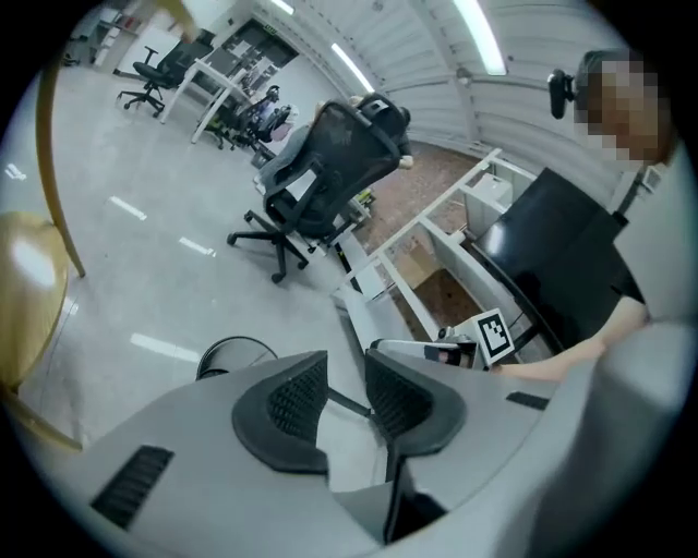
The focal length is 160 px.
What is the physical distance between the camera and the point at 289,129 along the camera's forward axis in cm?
238.2

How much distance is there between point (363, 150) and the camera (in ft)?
2.22

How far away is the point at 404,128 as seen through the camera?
0.61 m

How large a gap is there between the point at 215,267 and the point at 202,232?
261 mm

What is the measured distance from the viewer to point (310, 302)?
1.19 meters

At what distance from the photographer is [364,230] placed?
97.73 inches

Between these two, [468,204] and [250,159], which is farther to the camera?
[250,159]

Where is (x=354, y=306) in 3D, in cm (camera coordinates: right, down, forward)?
(6.6, 25.4, 131.6)

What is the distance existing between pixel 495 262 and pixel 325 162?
948mm

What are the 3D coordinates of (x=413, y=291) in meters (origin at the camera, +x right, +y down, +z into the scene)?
(0.490, 0.117, 1.149)

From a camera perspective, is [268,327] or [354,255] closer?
[268,327]

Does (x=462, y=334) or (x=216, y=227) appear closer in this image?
(x=462, y=334)

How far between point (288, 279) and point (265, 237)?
34.0 cm

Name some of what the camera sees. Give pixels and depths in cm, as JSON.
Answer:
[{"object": "wastebasket", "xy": [232, 354], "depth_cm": 53.8}]

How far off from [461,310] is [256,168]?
3.37m

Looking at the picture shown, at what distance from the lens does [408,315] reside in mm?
1566

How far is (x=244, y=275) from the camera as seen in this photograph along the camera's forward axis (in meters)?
0.85

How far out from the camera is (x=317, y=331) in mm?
1036
